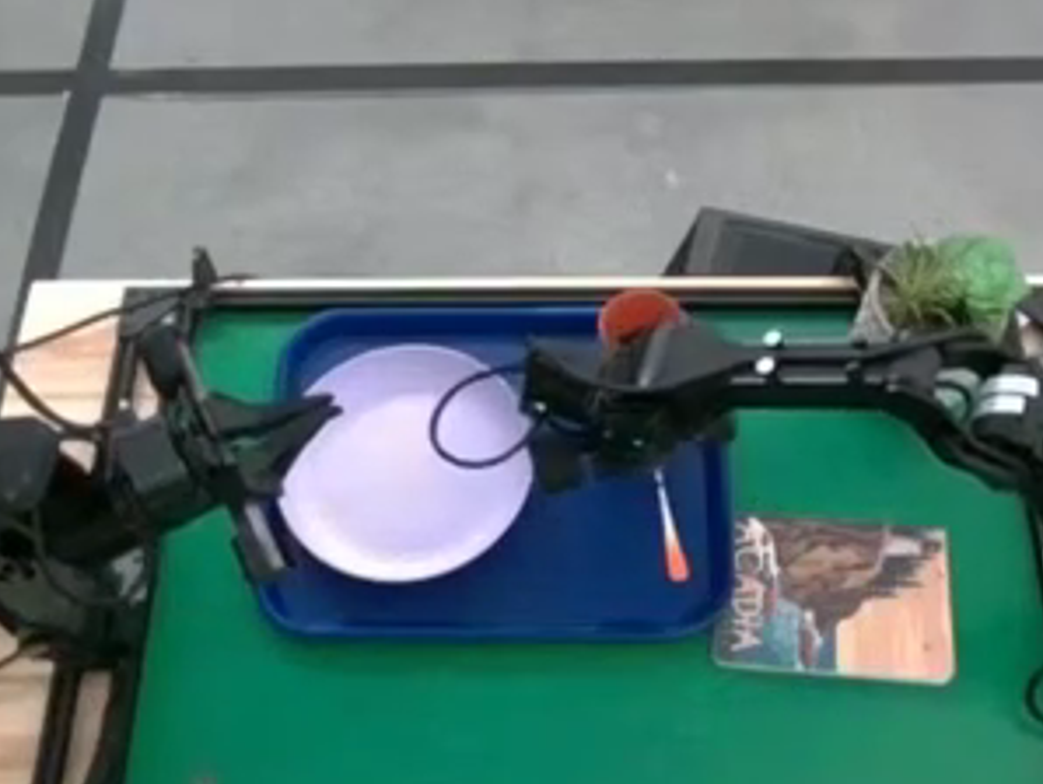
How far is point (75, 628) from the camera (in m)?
0.912
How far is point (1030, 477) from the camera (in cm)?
74.4
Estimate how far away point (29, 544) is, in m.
0.753
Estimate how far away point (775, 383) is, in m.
0.780
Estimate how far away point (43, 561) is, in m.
0.765
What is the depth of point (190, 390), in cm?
75.6
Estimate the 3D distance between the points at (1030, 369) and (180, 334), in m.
0.583
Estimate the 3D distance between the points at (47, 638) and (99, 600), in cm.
5.0
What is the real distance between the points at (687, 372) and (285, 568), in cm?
31.0
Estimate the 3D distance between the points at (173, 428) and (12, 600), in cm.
28.9
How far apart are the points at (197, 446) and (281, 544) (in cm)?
8.8
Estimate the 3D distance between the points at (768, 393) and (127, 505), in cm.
44.1
